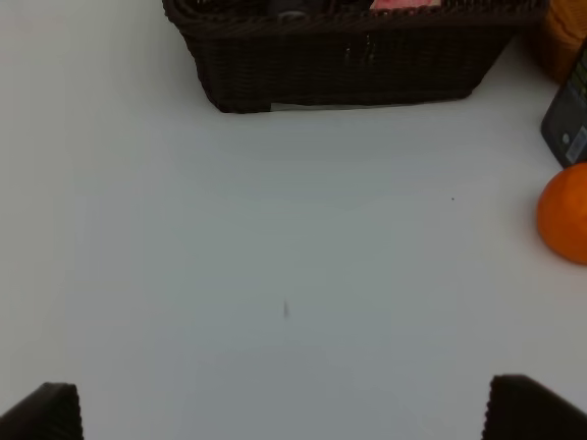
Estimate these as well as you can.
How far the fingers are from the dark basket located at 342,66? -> approximately 16.7 in
